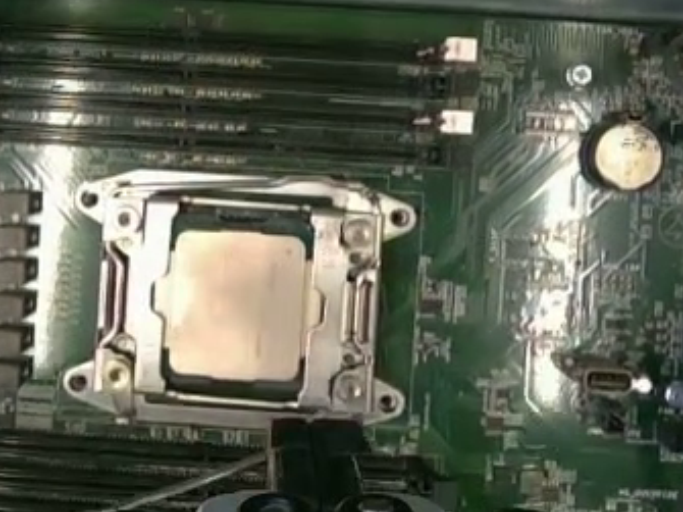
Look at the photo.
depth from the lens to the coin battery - 9.5 in
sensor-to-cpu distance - 9.5 in
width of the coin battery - 0.9 in
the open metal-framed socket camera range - 9.6 in
